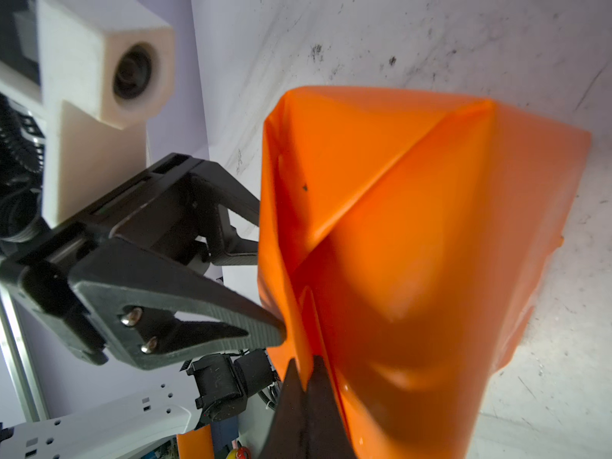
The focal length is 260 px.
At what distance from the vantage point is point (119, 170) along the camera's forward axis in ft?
0.41

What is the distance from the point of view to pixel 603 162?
0.13 metres

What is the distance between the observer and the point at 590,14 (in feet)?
0.39

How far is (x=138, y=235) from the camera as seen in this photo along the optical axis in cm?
11.8

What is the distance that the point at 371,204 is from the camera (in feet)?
0.21

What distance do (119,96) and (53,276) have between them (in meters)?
0.07

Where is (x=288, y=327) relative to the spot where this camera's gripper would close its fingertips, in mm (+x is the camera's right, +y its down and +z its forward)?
(-5, -12, 5)

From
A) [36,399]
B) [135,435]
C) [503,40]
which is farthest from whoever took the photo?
[36,399]

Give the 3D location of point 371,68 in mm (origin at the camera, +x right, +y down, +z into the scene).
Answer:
(56, -130, 218)

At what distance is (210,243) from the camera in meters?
0.17

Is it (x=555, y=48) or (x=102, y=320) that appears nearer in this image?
(x=102, y=320)

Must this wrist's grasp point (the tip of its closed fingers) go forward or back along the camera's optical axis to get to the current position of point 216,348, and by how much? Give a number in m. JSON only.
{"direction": "forward", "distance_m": 0.023}

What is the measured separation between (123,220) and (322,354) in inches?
3.82

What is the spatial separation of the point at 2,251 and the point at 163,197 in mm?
97

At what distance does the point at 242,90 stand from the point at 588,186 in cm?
41.9

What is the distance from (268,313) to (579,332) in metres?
0.17

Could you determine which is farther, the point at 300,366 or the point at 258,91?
the point at 258,91

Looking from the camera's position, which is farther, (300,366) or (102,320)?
(102,320)

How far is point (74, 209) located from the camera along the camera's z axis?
0.11 m

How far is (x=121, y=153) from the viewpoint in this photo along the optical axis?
0.12 metres

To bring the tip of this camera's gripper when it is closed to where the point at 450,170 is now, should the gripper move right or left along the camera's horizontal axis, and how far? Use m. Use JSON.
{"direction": "right", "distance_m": 0.031}

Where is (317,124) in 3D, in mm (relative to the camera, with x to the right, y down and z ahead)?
(3, -27, 70)

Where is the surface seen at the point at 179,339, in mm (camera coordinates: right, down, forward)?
(-61, 49, 126)

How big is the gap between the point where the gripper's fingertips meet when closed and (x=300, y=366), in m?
0.02

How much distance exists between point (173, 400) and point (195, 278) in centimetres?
34.4

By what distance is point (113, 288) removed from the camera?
9.3 cm

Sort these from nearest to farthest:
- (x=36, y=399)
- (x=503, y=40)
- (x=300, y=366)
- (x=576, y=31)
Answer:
(x=300, y=366) < (x=576, y=31) < (x=503, y=40) < (x=36, y=399)
